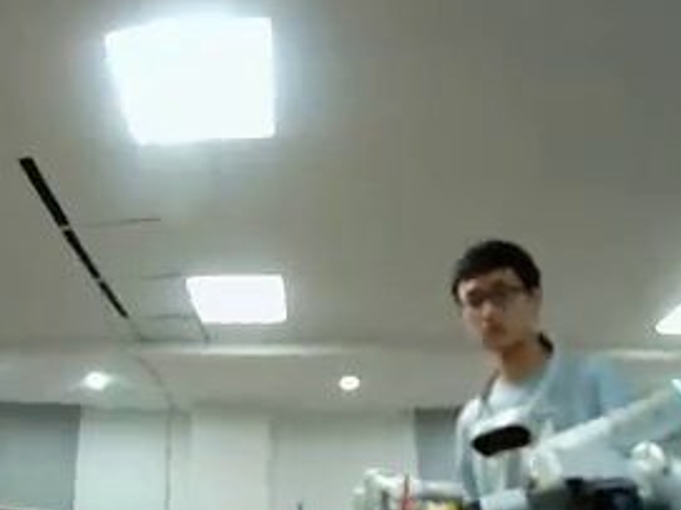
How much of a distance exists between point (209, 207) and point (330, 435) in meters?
3.001

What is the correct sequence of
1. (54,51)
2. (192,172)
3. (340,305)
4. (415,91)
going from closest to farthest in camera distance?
(54,51)
(415,91)
(192,172)
(340,305)

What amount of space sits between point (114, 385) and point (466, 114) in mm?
3875

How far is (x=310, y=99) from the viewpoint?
6.694ft

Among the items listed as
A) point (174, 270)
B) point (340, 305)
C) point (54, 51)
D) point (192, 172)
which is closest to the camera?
point (54, 51)

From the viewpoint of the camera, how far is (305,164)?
2.368m

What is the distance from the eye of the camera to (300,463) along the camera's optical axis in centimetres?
468.9

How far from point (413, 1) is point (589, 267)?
2250 mm

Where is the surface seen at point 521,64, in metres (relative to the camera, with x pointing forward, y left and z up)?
(1.872, -0.672, 0.755)

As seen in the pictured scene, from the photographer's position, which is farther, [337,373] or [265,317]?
[337,373]

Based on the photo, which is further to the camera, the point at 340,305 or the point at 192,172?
the point at 340,305

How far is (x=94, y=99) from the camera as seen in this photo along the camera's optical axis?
190.2 centimetres

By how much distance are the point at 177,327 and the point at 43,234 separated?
4.625 ft

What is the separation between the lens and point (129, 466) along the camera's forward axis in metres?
4.583

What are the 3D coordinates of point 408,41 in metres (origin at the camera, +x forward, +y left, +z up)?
(1.807, -0.234, 0.780)

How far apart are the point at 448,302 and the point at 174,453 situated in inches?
118.00

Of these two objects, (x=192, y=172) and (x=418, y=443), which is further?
(x=418, y=443)

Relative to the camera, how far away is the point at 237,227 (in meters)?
2.758

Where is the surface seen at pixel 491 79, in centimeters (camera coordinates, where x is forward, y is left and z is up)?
(195.2, -57.3, 70.6)

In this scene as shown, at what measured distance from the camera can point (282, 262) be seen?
10.116 feet

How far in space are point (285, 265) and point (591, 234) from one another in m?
1.798

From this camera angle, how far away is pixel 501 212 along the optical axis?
8.886 ft

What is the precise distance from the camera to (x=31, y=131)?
198.0 cm
